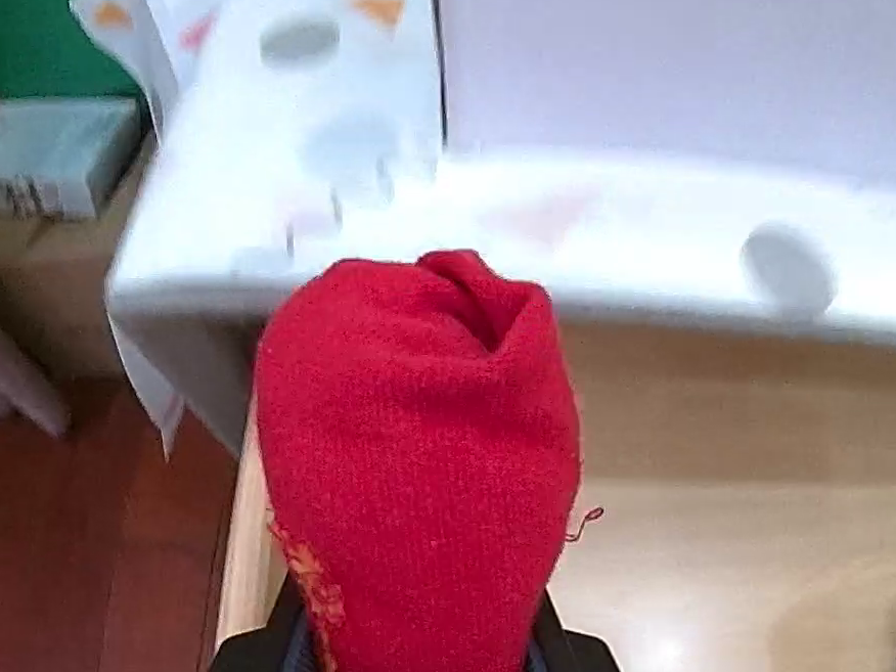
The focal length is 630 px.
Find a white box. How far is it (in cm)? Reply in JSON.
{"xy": [43, 157], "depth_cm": 48.8}
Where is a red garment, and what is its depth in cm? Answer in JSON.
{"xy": [418, 429], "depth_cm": 8.3}
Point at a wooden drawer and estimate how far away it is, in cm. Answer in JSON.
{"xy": [788, 493], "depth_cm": 27.3}
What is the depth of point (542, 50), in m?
0.151
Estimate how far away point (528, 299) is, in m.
0.088
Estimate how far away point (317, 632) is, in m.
0.098
